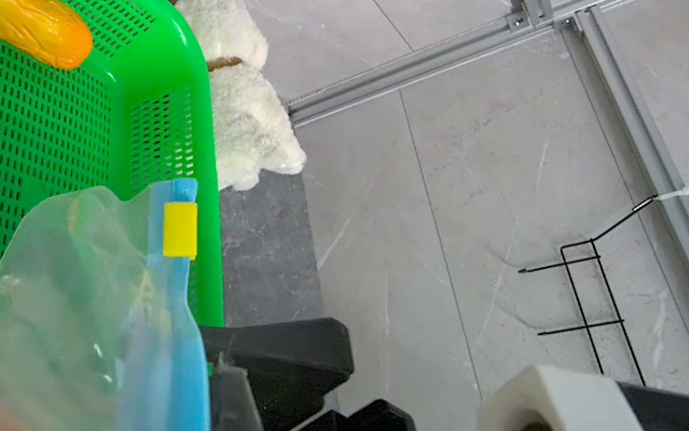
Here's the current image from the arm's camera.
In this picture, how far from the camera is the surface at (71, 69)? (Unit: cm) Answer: 49.5 centimeters
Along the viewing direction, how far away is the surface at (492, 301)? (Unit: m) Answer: 0.901 meters
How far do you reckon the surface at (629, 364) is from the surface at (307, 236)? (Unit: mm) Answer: 425 millimeters
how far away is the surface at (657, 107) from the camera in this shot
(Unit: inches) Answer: 33.6 inches
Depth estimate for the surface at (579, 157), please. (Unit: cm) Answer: 88.8 centimeters
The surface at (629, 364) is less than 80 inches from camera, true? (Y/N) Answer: Y
